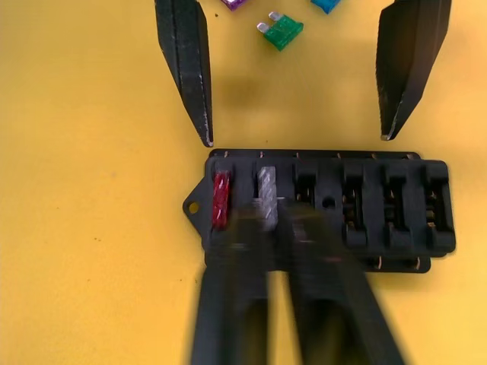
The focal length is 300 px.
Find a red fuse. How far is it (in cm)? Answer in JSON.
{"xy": [220, 200], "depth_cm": 10.1}
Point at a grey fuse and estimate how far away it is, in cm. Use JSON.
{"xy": [268, 197], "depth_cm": 10.4}
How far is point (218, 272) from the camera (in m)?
0.064
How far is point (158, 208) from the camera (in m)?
0.127
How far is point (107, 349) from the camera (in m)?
0.113
